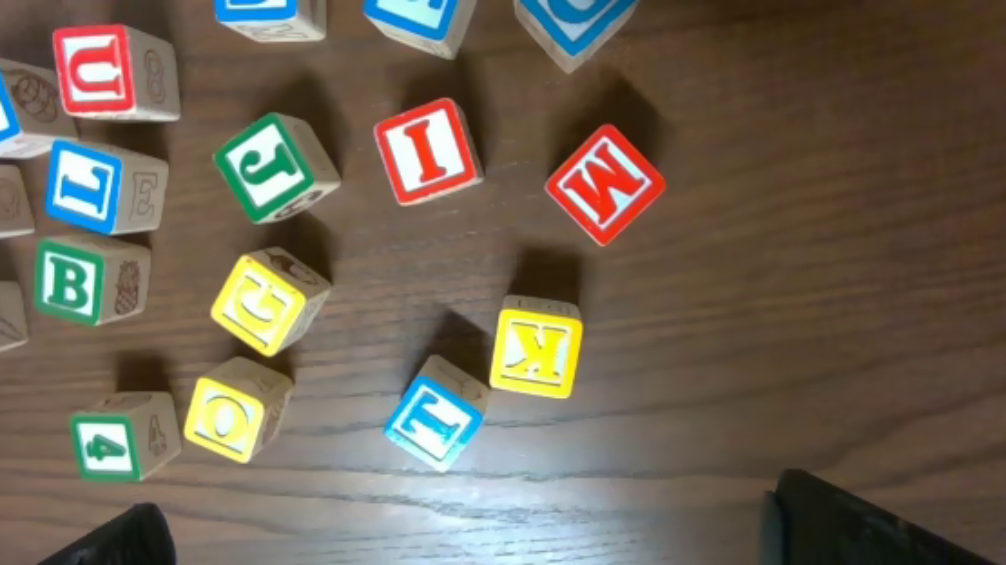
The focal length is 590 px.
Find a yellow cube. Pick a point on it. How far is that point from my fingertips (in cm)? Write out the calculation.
Where the fingertips would meet: at (451, 538), depth ≈ 9.5 cm
Yellow cube: at (541, 326), depth ≈ 21.1 cm
Forward = object depth - fingertip depth = 21.1 - 9.5 = 11.6 cm
Right of the fingertips ≈ 3.2 cm
Down from the fingertips ≈ -3.3 cm
Straight-line distance = sqrt(forward^2 + right^2 + down^2) = sqrt(11.6^2 + 3.2^2 + (-3.3)^2) = 12.5 cm
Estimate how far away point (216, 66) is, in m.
0.237
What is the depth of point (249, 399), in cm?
23.5
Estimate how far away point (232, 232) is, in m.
0.252
